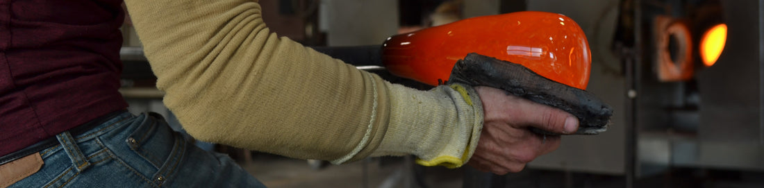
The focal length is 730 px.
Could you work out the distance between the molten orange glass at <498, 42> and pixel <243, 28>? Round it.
0.27 m
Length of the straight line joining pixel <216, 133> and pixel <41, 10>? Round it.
0.21 m
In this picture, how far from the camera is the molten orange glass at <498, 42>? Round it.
0.78 m
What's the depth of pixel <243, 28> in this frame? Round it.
0.69 m
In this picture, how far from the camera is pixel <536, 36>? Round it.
0.76 m
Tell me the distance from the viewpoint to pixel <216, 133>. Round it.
0.68 m
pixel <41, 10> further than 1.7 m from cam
nope
